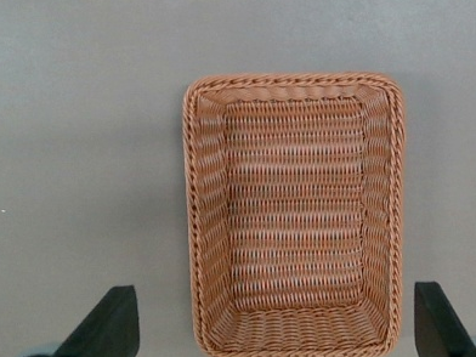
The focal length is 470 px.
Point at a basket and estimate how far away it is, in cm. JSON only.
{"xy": [293, 154], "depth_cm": 58.4}
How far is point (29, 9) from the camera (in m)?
0.562
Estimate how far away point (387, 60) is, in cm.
57.0
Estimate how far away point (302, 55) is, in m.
0.569
